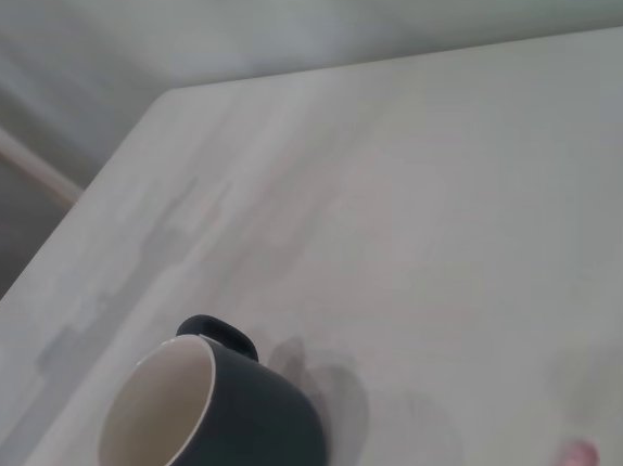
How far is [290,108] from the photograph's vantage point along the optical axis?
0.61m

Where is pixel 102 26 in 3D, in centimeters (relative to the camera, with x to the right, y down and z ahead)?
(-24.2, -24.0, 78.2)

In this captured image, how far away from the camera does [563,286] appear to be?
0.32 m

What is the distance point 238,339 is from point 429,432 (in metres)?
0.13

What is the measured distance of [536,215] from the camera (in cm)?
35.6

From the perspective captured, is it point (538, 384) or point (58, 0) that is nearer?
point (538, 384)

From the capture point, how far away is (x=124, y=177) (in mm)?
770

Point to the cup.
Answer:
(236, 435)

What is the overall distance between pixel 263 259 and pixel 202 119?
0.947 feet

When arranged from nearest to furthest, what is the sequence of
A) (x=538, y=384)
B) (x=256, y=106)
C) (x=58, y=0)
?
(x=538, y=384) < (x=256, y=106) < (x=58, y=0)

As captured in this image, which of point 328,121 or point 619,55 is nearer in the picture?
point 619,55

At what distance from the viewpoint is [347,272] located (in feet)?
1.38

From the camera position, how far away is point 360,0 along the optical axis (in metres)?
0.52

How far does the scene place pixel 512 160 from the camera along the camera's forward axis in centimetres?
39.3

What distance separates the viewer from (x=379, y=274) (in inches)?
15.81

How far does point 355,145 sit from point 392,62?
3.69 inches

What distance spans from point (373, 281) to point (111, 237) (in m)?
0.38

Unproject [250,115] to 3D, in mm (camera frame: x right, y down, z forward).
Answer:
(-60, -116, 654)
